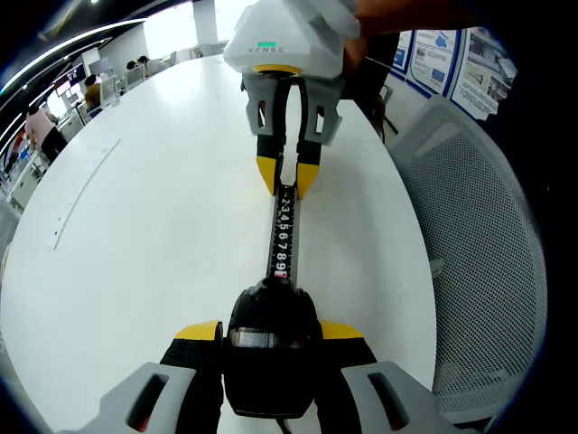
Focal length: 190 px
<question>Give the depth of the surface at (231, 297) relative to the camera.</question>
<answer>0.158 m</answer>
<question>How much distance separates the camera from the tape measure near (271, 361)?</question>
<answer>0.065 m</answer>
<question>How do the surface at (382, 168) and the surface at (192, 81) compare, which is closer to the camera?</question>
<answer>the surface at (382, 168)</answer>
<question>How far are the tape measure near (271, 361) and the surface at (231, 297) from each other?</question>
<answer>0.100 m</answer>
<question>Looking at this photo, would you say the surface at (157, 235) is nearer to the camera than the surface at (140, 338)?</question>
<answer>no</answer>
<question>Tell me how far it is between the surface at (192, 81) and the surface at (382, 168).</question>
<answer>0.742 m</answer>
